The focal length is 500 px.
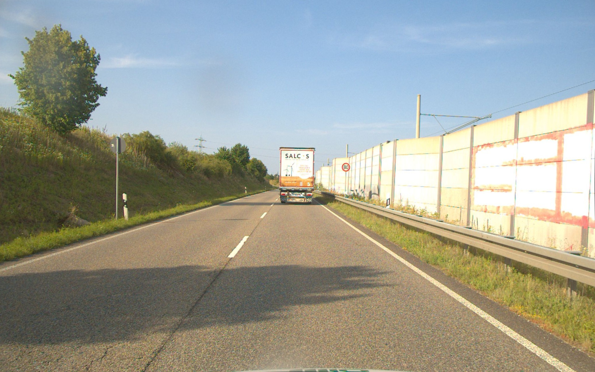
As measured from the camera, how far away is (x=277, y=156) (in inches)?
1420

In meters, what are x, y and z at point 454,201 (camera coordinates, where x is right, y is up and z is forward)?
(8.49, -0.98, 27.95)

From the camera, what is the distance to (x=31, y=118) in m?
28.7

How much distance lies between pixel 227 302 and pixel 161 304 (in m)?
0.83

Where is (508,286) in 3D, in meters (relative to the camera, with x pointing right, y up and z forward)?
(2.95, -1.41, 7.16)

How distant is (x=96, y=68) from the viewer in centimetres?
2927

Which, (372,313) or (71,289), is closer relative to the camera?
(372,313)

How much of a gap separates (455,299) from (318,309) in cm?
190

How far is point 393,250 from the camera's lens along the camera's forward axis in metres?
11.8

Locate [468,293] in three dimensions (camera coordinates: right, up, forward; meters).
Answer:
(2.39, -1.51, 7.18)

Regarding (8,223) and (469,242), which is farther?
(8,223)

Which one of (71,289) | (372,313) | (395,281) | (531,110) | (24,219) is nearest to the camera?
(372,313)

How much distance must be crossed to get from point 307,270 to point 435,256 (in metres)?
2.71

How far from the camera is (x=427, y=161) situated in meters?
31.8

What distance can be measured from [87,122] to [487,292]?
28319 millimetres

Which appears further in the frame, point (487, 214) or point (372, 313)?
point (487, 214)

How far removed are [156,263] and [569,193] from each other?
13.7 metres

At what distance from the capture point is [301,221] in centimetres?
2068

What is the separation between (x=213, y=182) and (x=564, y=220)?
2130 inches

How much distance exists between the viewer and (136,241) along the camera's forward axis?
1286cm

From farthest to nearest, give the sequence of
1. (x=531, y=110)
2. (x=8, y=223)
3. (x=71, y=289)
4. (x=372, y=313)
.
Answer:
(x=531, y=110)
(x=8, y=223)
(x=71, y=289)
(x=372, y=313)

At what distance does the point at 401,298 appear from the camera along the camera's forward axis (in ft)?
22.4

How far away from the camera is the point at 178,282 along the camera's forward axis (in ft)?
25.1
